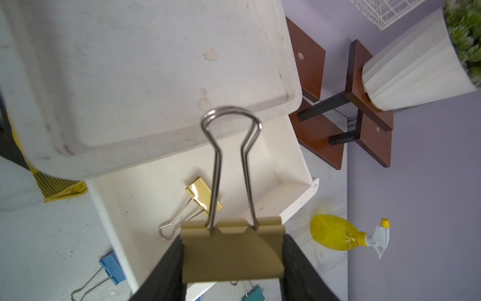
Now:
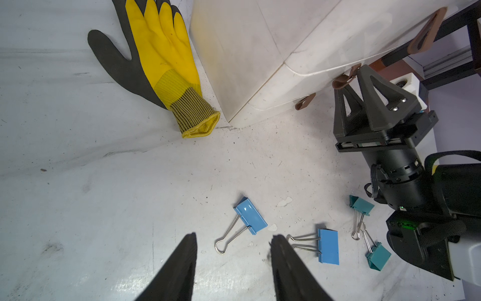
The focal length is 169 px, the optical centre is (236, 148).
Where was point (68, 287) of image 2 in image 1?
out of view
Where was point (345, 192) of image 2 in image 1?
hidden
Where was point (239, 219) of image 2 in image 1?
[102, 271]
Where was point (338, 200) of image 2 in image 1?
hidden
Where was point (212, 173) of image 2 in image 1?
[83, 228]
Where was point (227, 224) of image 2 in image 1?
[89, 276]
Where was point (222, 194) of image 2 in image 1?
[90, 247]
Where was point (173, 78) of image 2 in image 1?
hidden
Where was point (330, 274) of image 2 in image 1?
out of view
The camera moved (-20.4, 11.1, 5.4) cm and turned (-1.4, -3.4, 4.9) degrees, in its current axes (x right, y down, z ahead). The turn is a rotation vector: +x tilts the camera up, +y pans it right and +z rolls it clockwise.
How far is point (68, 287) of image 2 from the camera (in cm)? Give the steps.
Match in image 1: out of view, so can't triangulate
Depth by eye ≈ 18.1 cm
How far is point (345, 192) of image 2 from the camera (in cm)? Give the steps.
Match in image 1: hidden, so can't triangulate
Depth by eye ≈ 36.6 cm
